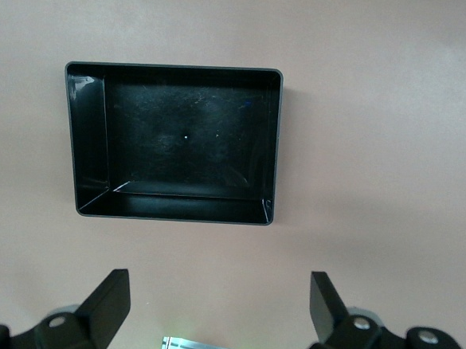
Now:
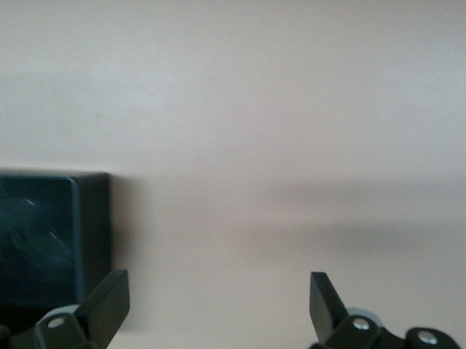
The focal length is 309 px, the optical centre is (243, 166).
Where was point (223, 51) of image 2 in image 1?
out of view
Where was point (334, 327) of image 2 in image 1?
on the gripper
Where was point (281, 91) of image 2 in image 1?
[165, 4]
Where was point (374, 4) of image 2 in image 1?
out of view
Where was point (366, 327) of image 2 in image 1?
on the gripper
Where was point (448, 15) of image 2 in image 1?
out of view
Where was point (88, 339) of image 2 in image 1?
on the gripper
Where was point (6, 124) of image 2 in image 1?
out of view
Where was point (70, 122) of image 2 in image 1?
out of view
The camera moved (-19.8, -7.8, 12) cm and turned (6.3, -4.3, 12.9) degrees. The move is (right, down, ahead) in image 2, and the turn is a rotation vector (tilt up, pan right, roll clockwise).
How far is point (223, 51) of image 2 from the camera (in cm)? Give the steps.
Match in image 1: out of view, so can't triangulate
Depth ≈ 43.3 cm
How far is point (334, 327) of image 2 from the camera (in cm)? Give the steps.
Match in image 1: it moves with the camera, so can't triangulate
Depth ≈ 11.2 cm
